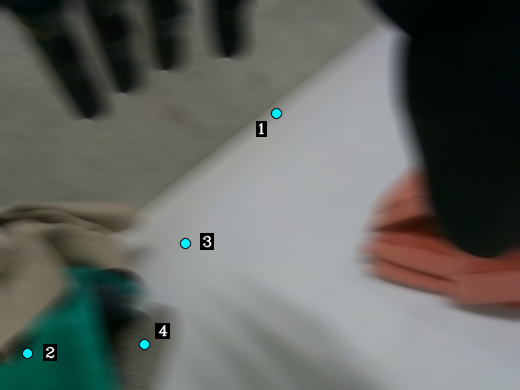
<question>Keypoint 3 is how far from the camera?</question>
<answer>47.9 cm</answer>
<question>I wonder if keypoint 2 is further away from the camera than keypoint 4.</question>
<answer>no</answer>
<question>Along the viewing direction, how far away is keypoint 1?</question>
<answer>78.7 cm</answer>
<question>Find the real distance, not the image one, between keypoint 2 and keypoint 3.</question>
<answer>25.2 cm</answer>
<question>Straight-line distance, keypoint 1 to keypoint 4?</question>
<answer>58.1 cm</answer>
